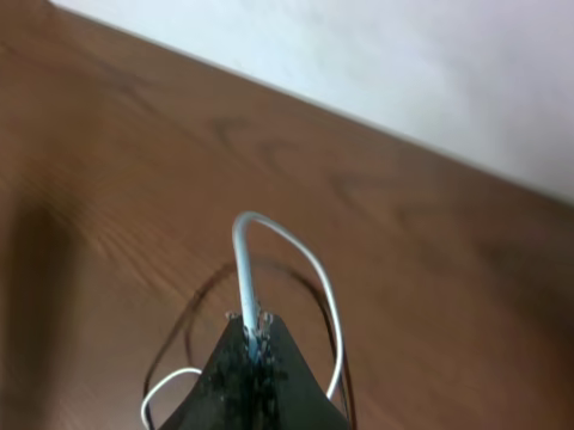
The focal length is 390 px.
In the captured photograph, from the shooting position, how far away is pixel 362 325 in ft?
1.46

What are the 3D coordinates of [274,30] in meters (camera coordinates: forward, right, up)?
(0.502, -0.017, 0.240)

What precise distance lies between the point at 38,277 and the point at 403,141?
0.53 m

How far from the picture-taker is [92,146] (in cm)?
58.1

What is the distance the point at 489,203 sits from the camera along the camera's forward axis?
0.50 m

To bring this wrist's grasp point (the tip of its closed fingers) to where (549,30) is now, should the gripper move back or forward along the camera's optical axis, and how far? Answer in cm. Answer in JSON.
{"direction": "forward", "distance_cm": 24.9}

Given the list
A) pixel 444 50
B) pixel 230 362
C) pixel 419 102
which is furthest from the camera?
pixel 419 102

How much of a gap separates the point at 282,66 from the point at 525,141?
313 mm

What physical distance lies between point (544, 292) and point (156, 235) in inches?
18.24

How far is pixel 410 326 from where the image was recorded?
1.453 ft

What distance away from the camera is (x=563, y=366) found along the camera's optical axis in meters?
0.42

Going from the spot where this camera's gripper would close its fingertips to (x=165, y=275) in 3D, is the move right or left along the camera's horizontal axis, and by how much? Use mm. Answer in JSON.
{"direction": "left", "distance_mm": 146}

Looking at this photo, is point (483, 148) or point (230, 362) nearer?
point (230, 362)

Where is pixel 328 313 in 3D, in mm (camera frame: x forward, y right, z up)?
(453, 46, -113)

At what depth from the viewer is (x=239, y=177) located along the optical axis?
21.20 inches

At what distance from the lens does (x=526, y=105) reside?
0.41 m

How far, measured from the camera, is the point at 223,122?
0.58 metres

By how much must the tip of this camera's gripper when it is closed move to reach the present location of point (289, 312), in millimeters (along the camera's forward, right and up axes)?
(362, 12, -79)

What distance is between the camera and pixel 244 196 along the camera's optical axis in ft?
1.72

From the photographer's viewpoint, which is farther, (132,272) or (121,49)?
(121,49)

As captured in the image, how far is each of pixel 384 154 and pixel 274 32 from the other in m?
0.22

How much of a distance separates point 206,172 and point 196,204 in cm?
5.2

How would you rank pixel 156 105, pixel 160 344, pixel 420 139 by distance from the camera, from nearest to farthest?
pixel 160 344
pixel 420 139
pixel 156 105

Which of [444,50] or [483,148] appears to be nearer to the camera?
[444,50]

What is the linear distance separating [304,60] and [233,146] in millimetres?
152

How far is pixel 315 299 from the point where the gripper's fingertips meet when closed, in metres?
0.37

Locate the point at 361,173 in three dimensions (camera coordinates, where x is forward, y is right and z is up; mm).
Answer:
(529, 98, 55)
